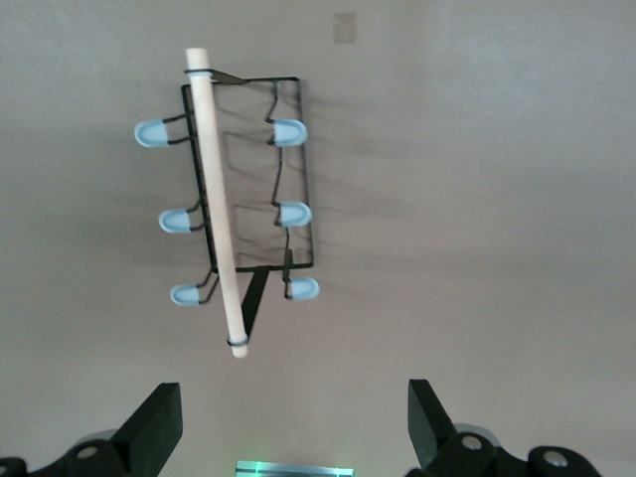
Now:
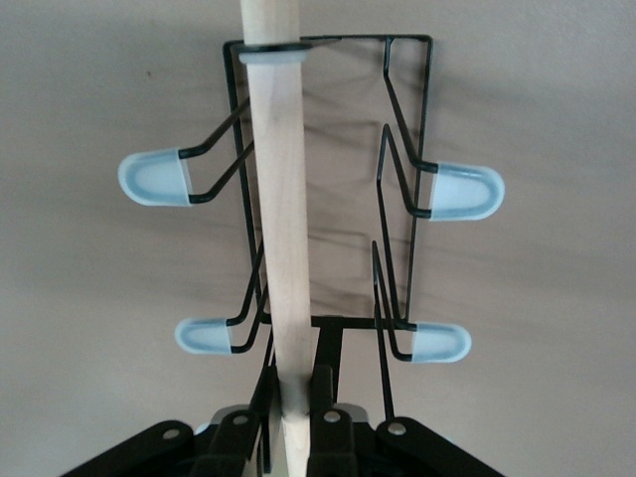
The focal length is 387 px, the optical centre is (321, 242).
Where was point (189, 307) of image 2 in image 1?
[162, 270]
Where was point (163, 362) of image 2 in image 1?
[142, 321]
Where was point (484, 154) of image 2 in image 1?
[342, 143]
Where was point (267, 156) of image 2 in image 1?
[201, 112]
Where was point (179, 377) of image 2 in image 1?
[155, 333]
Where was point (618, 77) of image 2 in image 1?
[404, 95]
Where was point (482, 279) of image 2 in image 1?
[359, 227]
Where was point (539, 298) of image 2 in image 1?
[397, 237]
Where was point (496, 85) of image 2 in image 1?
[340, 103]
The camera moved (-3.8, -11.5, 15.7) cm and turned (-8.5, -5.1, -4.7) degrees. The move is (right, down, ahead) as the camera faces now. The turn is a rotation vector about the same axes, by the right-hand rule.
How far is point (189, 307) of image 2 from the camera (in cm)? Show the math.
Match in image 1: (162, 270)
Lens distortion: small
Without the rotation = (162, 270) rotated by (8.5, 5.1, 4.7) degrees = (201, 201)
Disparity in y = 201 - 307 = -106 px
Pixels from centre = 201 - 242 = -41 px
Depth = (focal length × move down - pixels from centre × move ahead) / disparity = (387 × (-11.5) - (-41) × 15.7) / (-106) = (-4450.5 - (-643.7)) / (-106) = -3806.8 / (-106) = 35.9 cm
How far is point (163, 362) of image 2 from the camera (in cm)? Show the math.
Match in image 1: (142, 321)
Lens distortion: small
Without the rotation = (142, 321) rotated by (8.5, 5.1, 4.7) degrees = (182, 248)
Disparity in y = 248 - 362 = -114 px
Pixels from centre = 248 - 242 = 6 px
Depth = (focal length × move down - pixels from centre × move ahead) / disparity = (387 × (-11.5) - 6 × 15.7) / (-114) = (-4450.5 - 94.2) / (-114) = -4544.7 / (-114) = 39.9 cm
